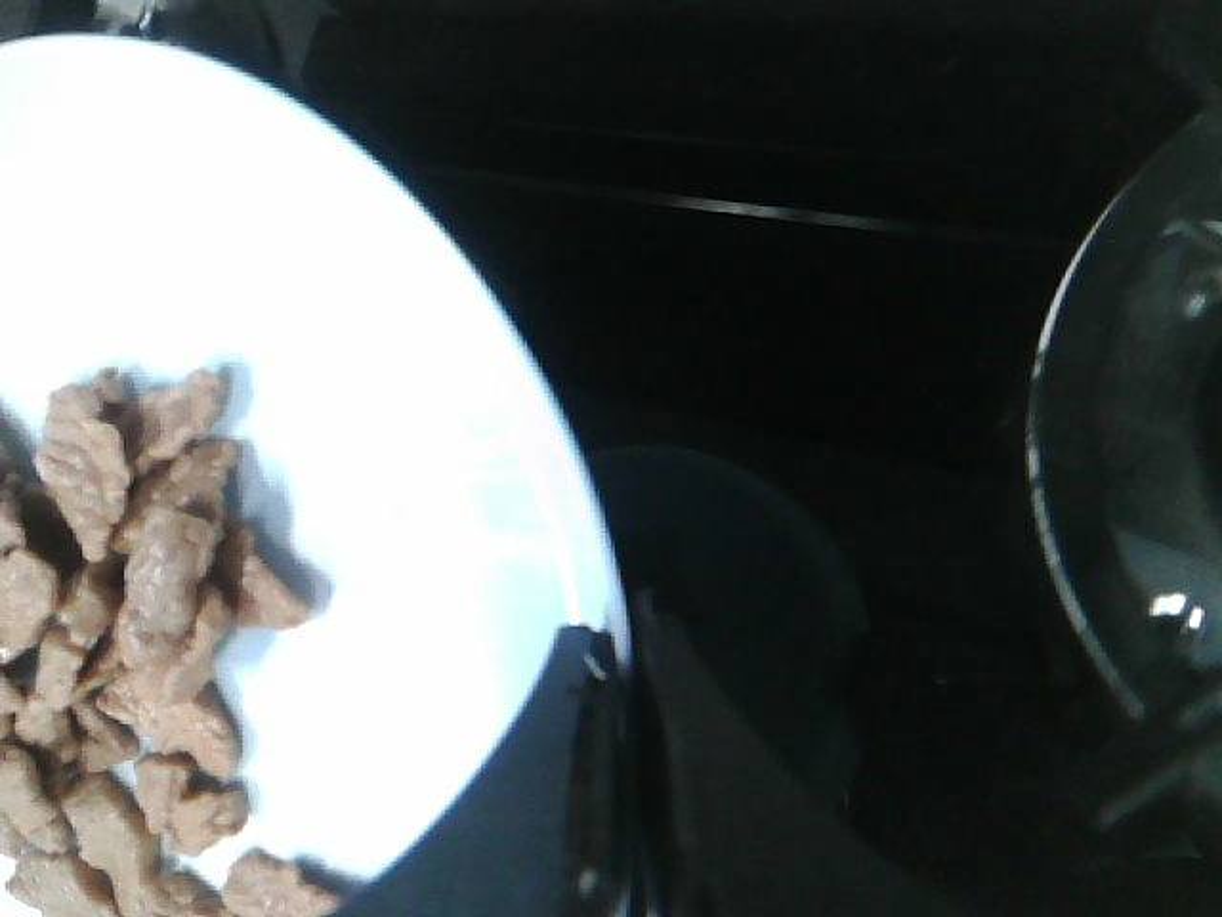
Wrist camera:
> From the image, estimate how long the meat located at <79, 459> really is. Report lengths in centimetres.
About 3.2 centimetres.
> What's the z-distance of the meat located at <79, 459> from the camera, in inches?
Around 6.6 inches.
